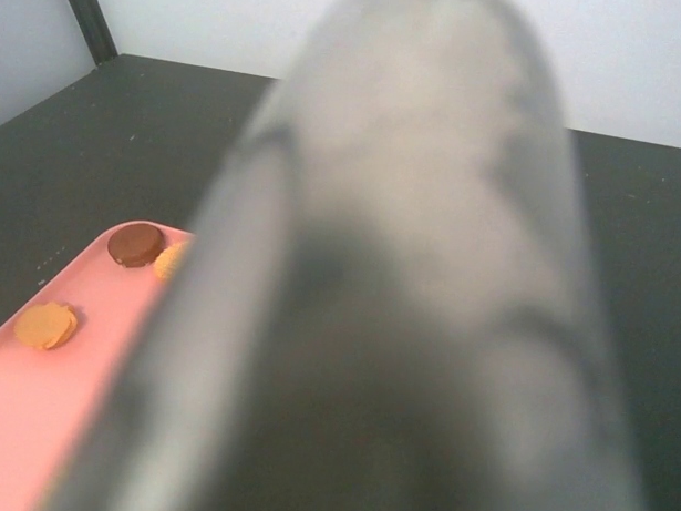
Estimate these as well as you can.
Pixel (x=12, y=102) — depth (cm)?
Close to 67.1 centimetres.
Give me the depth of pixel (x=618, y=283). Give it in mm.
Somewhere near 376 millimetres.
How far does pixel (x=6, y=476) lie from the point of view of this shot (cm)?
Approximately 29.3 centimetres.
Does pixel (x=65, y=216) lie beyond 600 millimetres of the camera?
no
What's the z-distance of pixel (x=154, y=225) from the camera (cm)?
Roughly 42.9 centimetres from the viewpoint.
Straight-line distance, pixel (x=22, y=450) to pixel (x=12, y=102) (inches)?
Roughly 22.1 inches.
